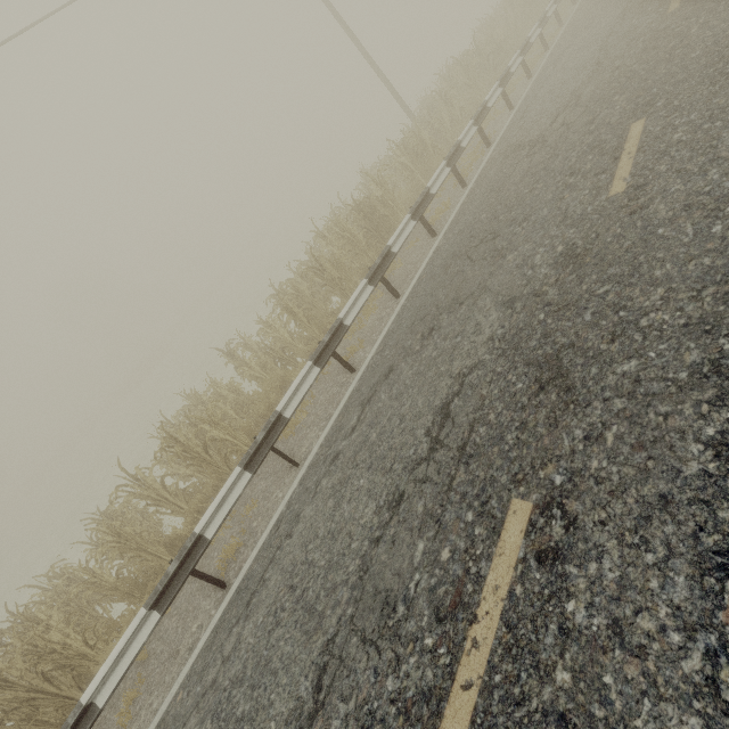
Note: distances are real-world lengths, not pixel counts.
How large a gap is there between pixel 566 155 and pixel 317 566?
23.9ft

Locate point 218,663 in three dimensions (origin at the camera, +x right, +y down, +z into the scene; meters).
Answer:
(-1.69, 3.44, 4.20)

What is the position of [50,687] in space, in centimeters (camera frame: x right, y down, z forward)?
(-470, 484, 546)

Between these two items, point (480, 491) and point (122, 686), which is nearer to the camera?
point (480, 491)

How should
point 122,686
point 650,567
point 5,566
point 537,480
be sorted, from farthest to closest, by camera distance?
point 5,566 > point 122,686 > point 537,480 > point 650,567

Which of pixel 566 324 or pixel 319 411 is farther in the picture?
pixel 319 411

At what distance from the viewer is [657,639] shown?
6.36 ft

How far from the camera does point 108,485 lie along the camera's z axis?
20969 mm

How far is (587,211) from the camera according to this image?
4750mm

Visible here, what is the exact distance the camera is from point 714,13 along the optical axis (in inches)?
228

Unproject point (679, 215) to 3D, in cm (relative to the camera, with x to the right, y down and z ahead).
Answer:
(317, -149, 366)

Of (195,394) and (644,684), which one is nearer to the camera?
(644,684)

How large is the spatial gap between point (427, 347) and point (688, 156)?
3.66 m

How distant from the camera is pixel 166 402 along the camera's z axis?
85.3ft

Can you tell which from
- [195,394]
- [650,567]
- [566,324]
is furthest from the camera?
[195,394]

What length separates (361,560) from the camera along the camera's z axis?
3637 mm

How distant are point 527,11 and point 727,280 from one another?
19.1m

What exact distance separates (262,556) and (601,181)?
688 cm

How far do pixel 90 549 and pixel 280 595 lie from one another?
7.09m

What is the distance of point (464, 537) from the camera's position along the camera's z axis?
3.04 meters

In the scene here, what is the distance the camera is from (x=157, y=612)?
15.4 ft
